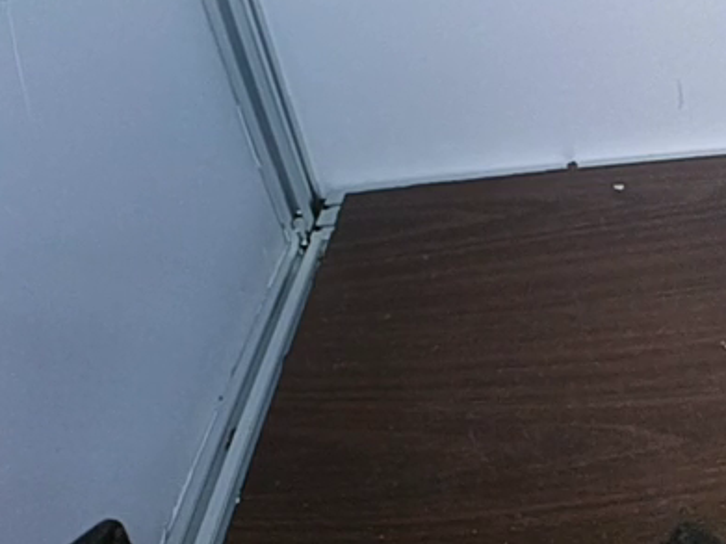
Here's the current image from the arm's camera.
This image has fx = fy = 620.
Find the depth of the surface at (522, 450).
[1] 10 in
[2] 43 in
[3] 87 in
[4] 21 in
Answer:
1
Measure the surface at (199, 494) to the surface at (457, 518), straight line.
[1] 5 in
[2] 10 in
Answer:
1
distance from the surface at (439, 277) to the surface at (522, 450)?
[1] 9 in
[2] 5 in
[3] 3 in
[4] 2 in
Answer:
2
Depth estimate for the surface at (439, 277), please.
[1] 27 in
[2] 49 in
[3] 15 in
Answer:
3
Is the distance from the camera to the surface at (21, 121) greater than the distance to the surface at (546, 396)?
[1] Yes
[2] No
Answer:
2
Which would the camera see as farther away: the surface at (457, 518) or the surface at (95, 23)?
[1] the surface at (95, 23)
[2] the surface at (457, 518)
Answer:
1
